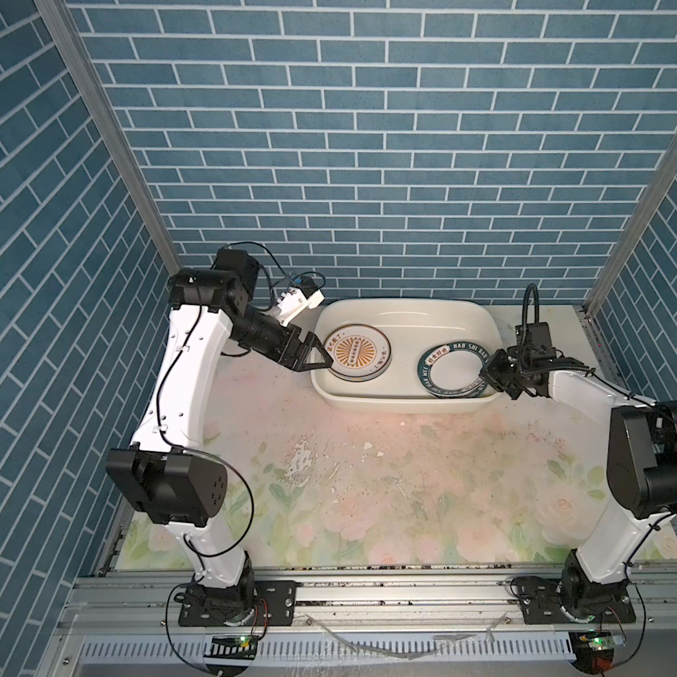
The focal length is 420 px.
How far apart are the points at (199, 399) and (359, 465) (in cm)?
50.9
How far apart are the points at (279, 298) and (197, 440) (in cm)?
26.5
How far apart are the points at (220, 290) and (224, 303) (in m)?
0.017
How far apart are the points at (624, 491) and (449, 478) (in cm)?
43.7
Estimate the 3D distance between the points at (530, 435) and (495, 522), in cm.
23.0
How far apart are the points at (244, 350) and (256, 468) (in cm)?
38.5
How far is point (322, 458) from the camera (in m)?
0.936
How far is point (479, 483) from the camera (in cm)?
89.9
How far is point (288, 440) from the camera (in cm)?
96.2
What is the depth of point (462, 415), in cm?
100.9
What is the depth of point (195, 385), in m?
0.481
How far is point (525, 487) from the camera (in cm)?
89.5
